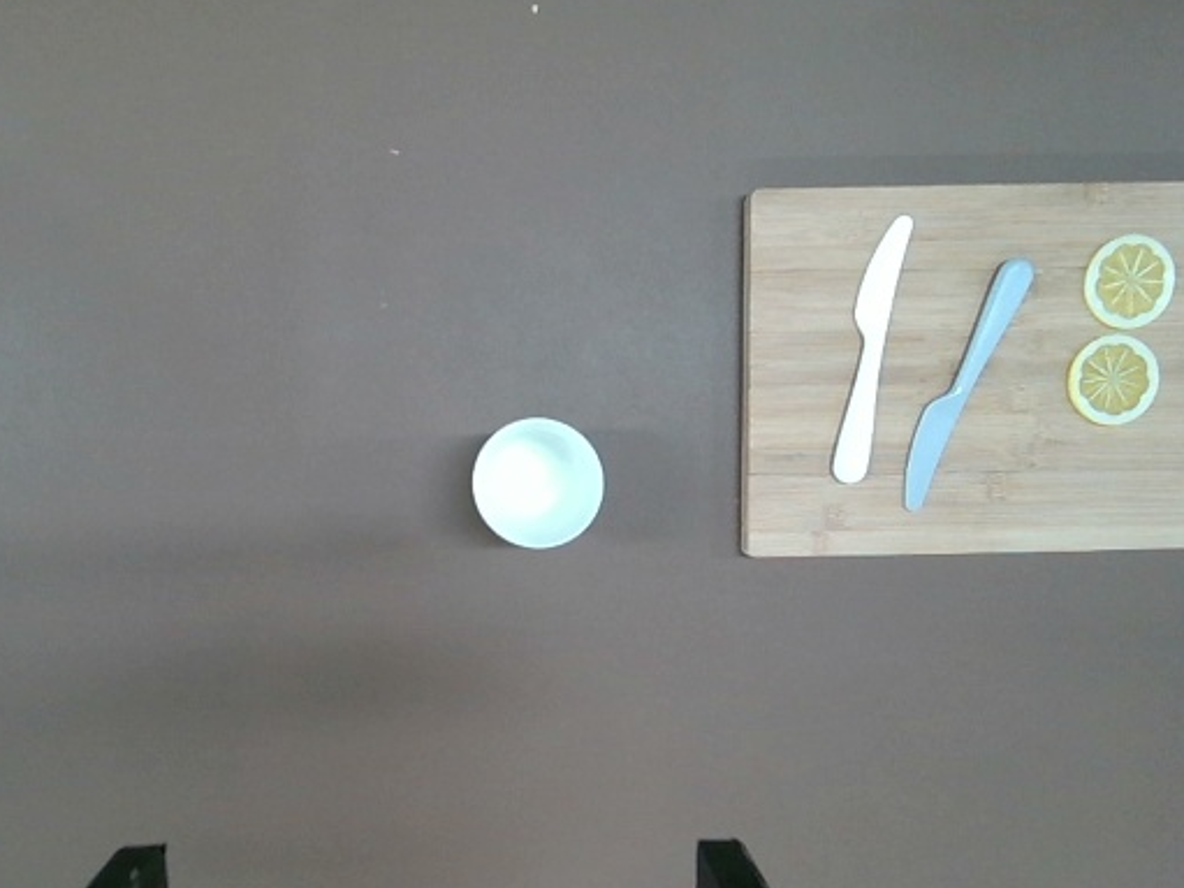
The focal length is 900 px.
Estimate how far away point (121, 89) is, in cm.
57.7
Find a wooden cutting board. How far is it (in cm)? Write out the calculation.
Location: (788, 365)
Endpoints: (981, 187), (986, 553)
Apparent size = √((986 - 981)² + (553 - 187)²) = 366 px
Actual size ≈ 23.9 cm
Depth = focal length × actual size / apparent size = 900 × 23.9 / 366 = 58.8 cm
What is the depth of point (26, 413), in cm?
60.2
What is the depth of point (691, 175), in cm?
58.5
